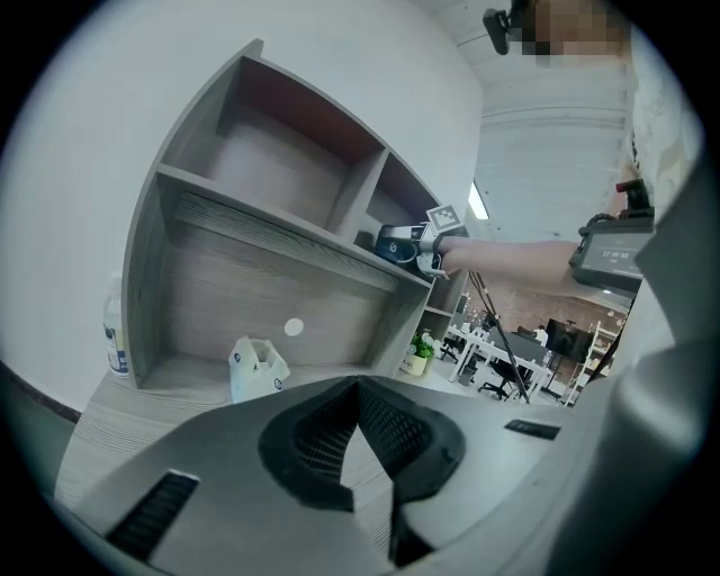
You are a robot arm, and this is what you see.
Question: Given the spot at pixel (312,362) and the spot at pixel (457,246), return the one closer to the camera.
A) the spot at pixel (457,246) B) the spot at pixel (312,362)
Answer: A) the spot at pixel (457,246)

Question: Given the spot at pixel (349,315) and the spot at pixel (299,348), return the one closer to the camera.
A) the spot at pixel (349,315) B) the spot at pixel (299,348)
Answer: B) the spot at pixel (299,348)

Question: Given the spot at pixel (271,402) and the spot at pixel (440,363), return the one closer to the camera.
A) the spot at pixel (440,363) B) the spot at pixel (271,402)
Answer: B) the spot at pixel (271,402)

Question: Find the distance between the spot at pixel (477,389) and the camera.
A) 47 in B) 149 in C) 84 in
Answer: C) 84 in

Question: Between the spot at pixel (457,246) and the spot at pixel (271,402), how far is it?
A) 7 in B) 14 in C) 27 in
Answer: B) 14 in

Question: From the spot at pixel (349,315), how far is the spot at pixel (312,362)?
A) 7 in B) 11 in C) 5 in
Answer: A) 7 in

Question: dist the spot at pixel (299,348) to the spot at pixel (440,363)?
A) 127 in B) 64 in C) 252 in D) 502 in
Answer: A) 127 in

